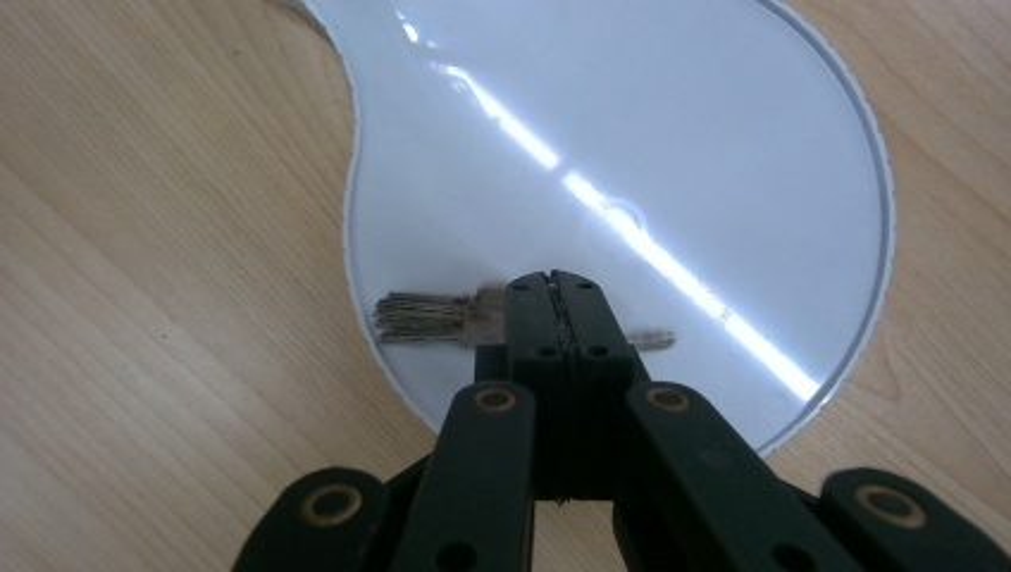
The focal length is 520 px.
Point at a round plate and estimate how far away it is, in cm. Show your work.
Location: (630, 144)
Edges: (346, 226), (890, 226)
Size in the image = 890 - 346 = 544 px
True size ≈ 17.3 cm
Distance = focal length · true size / size in the image = 520 · 17.3 / 544 = 16.5 cm
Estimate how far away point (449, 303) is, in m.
0.169
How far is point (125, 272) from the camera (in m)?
0.182
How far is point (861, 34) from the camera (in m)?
0.168
